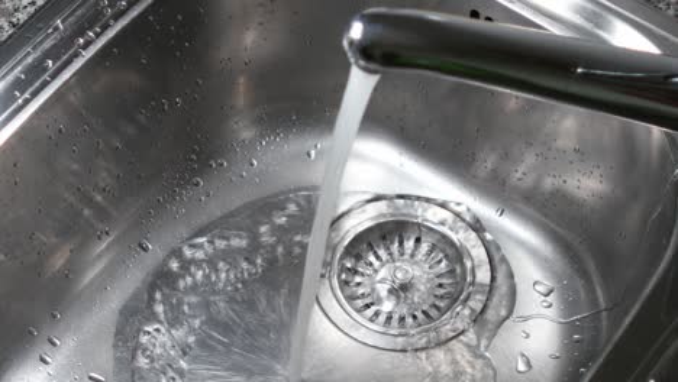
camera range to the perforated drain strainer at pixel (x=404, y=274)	85.0 cm
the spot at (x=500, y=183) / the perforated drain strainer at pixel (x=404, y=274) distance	9.2 cm
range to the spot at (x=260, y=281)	84.5 cm
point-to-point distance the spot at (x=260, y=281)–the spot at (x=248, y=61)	15.2 cm
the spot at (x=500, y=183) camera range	87.1 cm
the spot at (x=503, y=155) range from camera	86.3 cm
